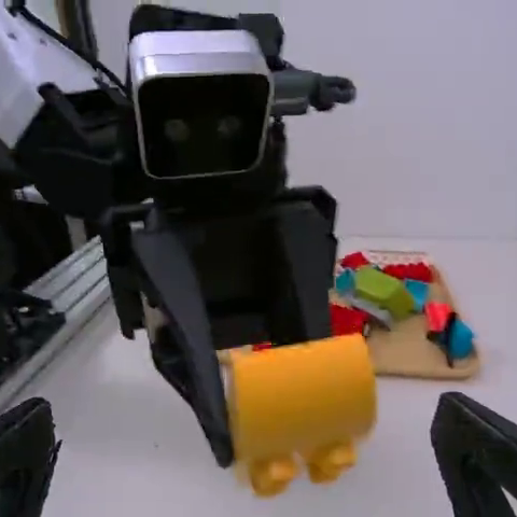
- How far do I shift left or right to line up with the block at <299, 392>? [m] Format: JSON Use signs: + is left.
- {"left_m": -0.015}
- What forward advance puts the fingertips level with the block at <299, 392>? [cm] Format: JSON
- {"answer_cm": 2.0}
